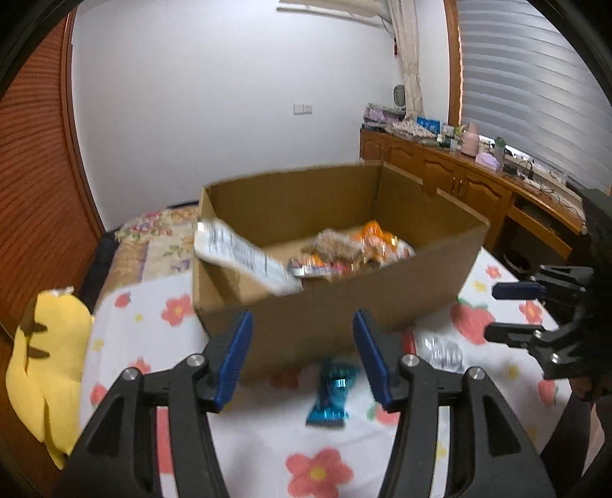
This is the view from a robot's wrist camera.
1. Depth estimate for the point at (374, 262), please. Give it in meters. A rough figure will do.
0.34m
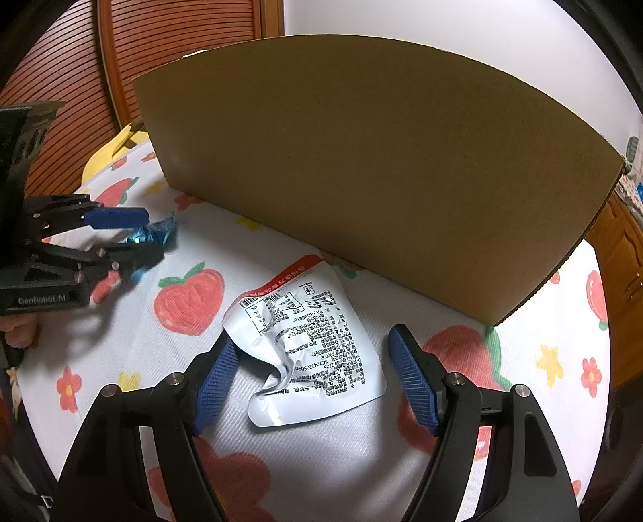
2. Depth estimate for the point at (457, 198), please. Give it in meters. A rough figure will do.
0.08m
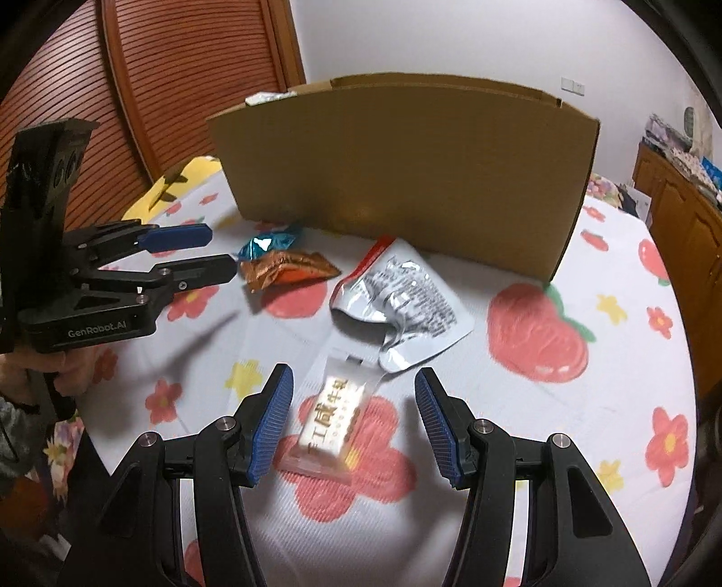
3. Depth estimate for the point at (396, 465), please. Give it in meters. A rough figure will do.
0.11m
